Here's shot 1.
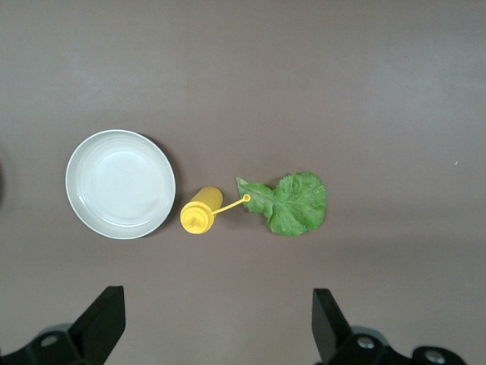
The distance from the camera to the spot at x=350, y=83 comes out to 0.55 metres.
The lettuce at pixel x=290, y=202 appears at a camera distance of 0.57 metres.
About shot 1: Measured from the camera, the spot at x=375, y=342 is 0.10 metres away.
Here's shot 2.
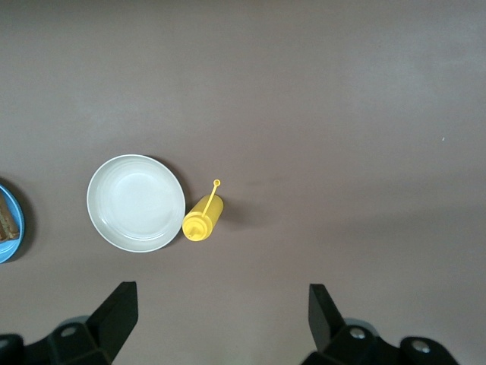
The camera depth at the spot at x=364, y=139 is 0.55 metres.
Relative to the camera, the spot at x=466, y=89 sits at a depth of 0.53 metres.
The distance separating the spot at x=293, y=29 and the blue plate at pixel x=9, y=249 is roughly 0.72 metres.
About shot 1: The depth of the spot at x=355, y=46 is 0.54 metres.
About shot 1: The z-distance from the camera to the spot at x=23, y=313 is 0.64 metres.
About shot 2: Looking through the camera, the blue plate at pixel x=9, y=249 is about 0.62 metres away.
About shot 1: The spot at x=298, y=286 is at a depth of 0.62 metres.
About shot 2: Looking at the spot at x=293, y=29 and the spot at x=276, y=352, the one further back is the spot at x=276, y=352.
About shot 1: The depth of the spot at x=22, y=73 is 0.56 metres.
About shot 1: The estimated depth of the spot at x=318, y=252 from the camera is 0.60 metres.
